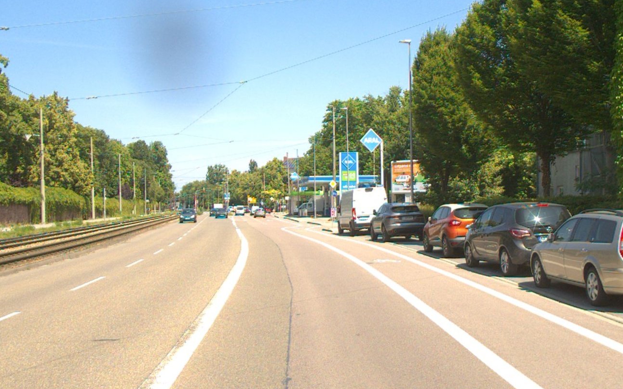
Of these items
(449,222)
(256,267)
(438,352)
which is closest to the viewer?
(438,352)

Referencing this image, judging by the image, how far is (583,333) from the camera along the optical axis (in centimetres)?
1009

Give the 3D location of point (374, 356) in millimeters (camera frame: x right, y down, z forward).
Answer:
(656, 1609, 8095)

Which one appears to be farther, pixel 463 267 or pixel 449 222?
pixel 449 222

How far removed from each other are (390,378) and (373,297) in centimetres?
629

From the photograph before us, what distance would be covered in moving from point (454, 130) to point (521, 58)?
14.2 meters

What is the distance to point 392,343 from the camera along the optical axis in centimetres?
886

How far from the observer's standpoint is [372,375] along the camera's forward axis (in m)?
7.16

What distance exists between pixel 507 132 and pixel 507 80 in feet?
8.33

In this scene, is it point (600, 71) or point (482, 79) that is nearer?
point (600, 71)

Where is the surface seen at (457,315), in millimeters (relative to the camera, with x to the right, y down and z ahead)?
(2132, 1682, 11292)

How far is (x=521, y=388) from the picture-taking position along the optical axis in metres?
6.81

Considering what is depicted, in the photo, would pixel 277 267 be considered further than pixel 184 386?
Yes

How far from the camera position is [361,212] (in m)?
42.6

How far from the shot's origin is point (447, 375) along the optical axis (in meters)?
7.25

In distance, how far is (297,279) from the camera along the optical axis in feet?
54.0

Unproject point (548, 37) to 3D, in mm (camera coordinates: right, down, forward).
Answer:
(6560, -4143, 21532)

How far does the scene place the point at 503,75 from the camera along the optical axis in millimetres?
27147

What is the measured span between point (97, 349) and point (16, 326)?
2.43 metres

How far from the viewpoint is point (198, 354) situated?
7.99 m

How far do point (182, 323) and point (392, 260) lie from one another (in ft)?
45.3

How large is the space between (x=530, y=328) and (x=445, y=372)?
3377 millimetres

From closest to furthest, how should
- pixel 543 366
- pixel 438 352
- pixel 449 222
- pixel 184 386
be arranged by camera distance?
pixel 184 386
pixel 543 366
pixel 438 352
pixel 449 222
